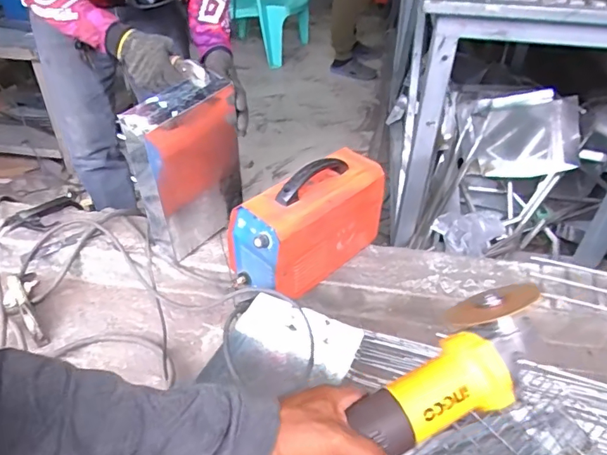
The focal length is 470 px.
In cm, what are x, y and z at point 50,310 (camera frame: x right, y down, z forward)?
(-59.2, 19.3, 109.8)

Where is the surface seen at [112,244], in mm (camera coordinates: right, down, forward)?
(-450, 40, 1107)

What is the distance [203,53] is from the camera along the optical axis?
1040 millimetres

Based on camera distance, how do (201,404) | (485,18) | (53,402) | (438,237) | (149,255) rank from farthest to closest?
(438,237)
(149,255)
(485,18)
(201,404)
(53,402)

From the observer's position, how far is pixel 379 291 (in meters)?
1.02

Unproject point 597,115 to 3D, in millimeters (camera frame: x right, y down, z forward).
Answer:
(1047, -400, 1671)

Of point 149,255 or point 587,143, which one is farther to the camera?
point 587,143

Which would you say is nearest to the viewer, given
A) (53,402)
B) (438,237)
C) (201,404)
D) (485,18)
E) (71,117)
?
(53,402)

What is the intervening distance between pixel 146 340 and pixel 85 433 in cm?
74.4

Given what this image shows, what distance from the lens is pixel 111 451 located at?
1.108 feet

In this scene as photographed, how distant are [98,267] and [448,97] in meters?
1.26

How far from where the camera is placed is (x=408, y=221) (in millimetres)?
1342

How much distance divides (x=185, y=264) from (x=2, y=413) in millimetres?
752

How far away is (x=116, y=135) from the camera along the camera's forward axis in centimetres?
129.4

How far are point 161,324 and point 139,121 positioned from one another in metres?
0.49

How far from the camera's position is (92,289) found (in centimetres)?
111.5

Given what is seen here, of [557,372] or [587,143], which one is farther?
[587,143]

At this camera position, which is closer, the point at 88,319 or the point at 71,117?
the point at 88,319

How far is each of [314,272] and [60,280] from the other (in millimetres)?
619

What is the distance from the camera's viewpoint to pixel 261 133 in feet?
7.69

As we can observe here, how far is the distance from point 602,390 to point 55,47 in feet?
4.61

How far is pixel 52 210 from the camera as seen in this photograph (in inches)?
45.14

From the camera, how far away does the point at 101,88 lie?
1.24m
